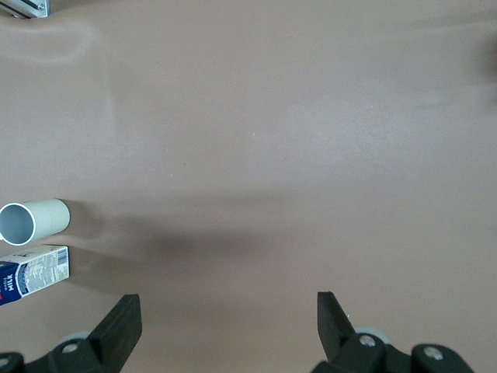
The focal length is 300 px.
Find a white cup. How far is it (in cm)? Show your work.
Pixel: (26, 221)
Endpoints: (32, 201), (36, 239)
Apparent size = sqrt((36 - 32)**2 + (239 - 201)**2) = 38 px
True size ~ 7.2 cm
Distance = focal length * true size / apparent size = 300 * 7.2 / 38 = 56.8 cm
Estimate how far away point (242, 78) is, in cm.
56.5
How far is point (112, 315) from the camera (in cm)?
12.6
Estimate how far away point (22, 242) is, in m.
0.568
